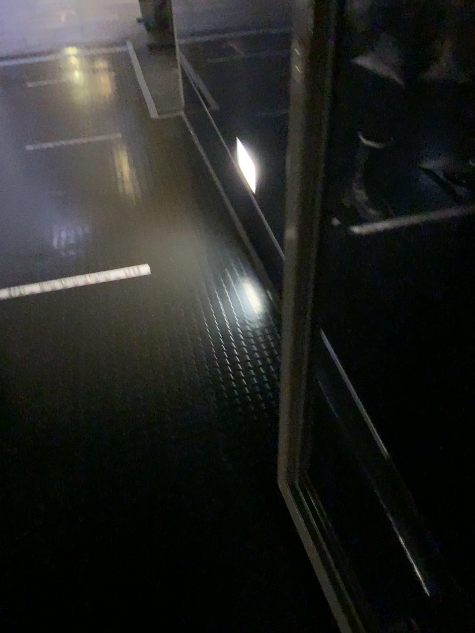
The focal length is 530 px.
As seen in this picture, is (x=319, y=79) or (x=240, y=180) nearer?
(x=319, y=79)

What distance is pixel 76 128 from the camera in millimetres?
3484

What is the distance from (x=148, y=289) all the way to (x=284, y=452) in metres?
1.08

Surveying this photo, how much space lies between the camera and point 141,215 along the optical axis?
251 centimetres

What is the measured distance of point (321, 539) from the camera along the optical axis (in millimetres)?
1061

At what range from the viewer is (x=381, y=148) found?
2.20ft

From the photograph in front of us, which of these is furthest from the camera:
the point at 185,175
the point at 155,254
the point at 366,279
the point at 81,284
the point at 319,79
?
the point at 185,175

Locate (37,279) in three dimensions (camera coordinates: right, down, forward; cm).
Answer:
(-79, -12, 208)

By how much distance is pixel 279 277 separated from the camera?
1788mm

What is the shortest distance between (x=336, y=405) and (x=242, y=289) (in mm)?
1195

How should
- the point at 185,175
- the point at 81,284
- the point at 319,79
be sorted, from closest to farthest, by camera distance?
the point at 319,79, the point at 81,284, the point at 185,175

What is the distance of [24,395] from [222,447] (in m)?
0.65

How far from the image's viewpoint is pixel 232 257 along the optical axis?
217 cm

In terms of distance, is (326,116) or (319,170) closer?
(326,116)

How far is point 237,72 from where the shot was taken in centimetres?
212

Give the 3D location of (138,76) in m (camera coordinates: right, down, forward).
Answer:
(-0.77, -1.83, 4.12)

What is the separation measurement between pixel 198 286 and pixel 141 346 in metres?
0.37

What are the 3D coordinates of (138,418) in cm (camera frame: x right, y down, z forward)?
(-28, 31, 152)

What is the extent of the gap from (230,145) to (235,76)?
284mm

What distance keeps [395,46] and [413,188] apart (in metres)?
0.25

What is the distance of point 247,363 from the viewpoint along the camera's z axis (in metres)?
1.66

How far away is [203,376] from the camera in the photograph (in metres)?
1.63
